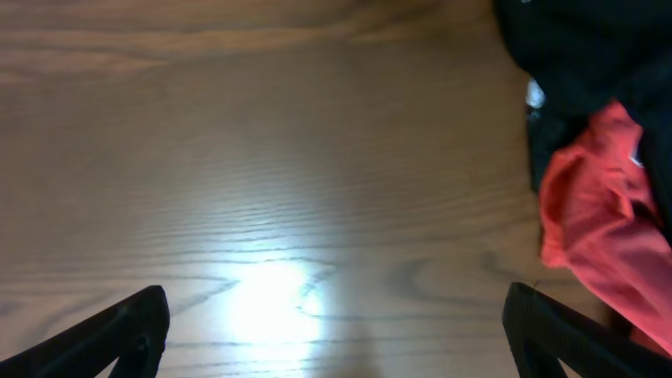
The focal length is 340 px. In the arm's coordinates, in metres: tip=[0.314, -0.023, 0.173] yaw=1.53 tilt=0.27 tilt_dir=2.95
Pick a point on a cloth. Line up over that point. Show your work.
Cloth: pixel (603, 240)
Going straight down, the gripper lands at: (324, 194)
Gap right in the image ~ 0.194 m
Gap up in the image ~ -0.025 m
Image right, in the arm's axes = (cos(yaw), sin(yaw)) = (cos(1.53), sin(1.53)) = (0.041, 0.999)
Image up, in the arm's axes = (-sin(yaw), cos(yaw)) = (-0.999, 0.041)
Move = gap right * image right + gap up * image up = 0.194 * (0.041, 0.999) + (-0.025) * (-0.999, 0.041) = (0.033, 0.193) m
Goal = tip + move = (0.314, -0.023) + (0.033, 0.193) = (0.347, 0.170) m
Distance to move = sqrt(0.033**2 + 0.193**2) = 0.196 m
Lined up to begin with (within 0.02 m)? 0.196 >= 0.02, so no
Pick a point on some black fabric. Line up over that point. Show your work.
Black fabric: pixel (591, 45)
Going straight down, the gripper lands at: (324, 194)
Gap right in the image ~ 0.184 m
Gap up in the image ~ 0.110 m
Image right, in the arm's axes = (cos(yaw), sin(yaw)) = (cos(1.53), sin(1.53)) = (0.041, 0.999)
Image up, in the arm's axes = (-sin(yaw), cos(yaw)) = (-0.999, 0.041)
Move = gap right * image right + gap up * image up = 0.184 * (0.041, 0.999) + 0.110 * (-0.999, 0.041) = (-0.102, 0.188) m
Goal = tip + move = (0.314, -0.023) + (-0.102, 0.188) = (0.212, 0.165) m
Distance to move = sqrt((-0.102)**2 + 0.188**2) = 0.214 m
Lined up to begin with (within 0.02 m)? 0.214 >= 0.02, so no
